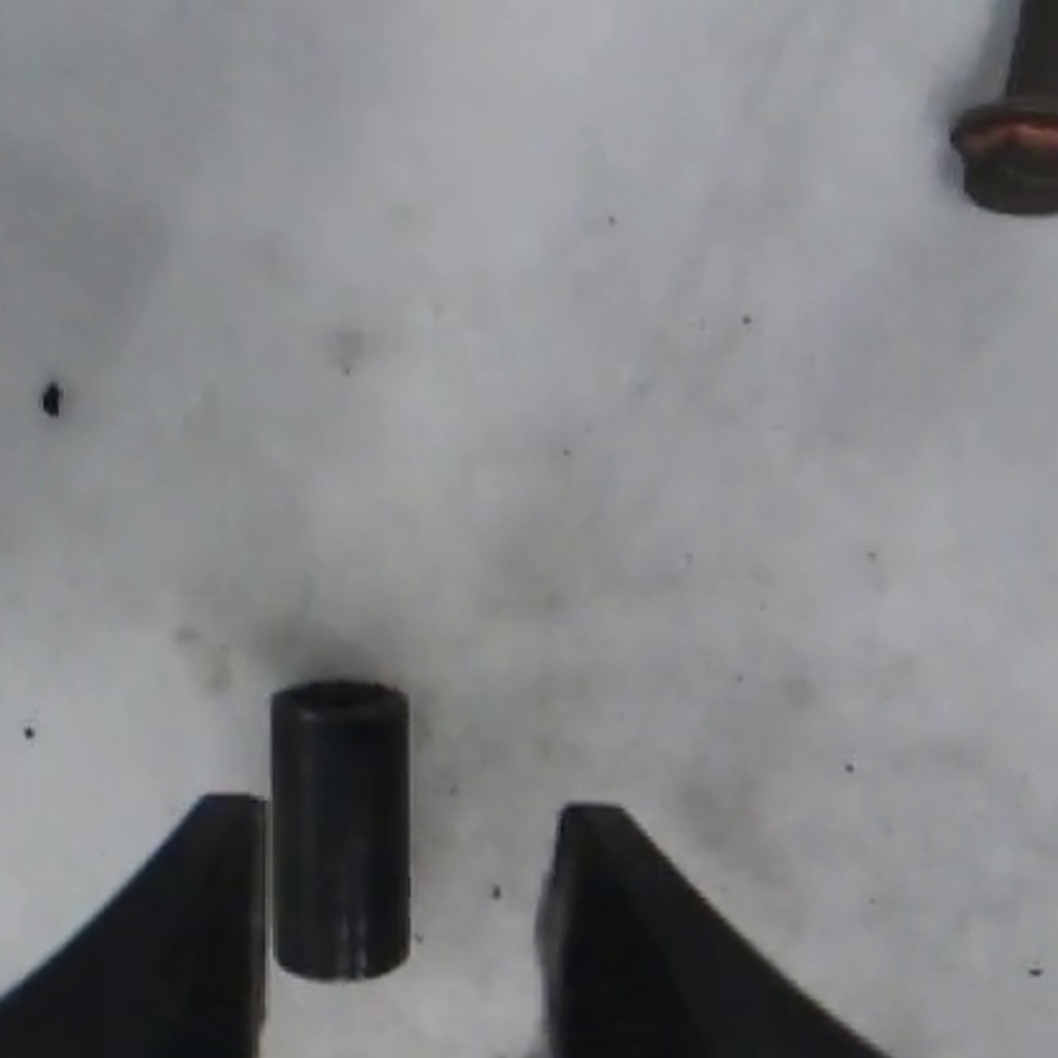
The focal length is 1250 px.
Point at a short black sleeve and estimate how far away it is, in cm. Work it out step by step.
Position in the image: (342, 827)
Endpoints: (340, 679), (340, 980)
Size in the image = 980 - 679 = 301 px
True size ~ 3.9 cm
Distance from the camera = focal length * true size / size in the image = 1250 * 3.9 / 301 = 16.2 cm
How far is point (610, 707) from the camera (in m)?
0.181
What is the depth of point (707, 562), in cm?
18.0
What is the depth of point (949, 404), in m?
0.181
